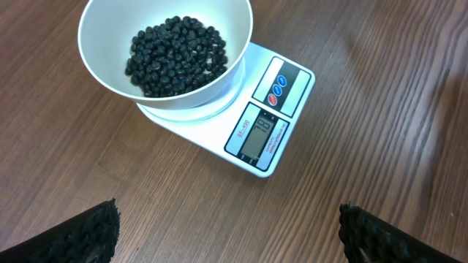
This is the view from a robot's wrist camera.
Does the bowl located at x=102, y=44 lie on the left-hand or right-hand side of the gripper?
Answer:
left
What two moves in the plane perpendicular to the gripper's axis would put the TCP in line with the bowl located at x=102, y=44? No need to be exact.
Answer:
left 5 inches, up 2 inches
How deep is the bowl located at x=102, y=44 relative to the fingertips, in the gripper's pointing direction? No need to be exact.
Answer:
8 inches
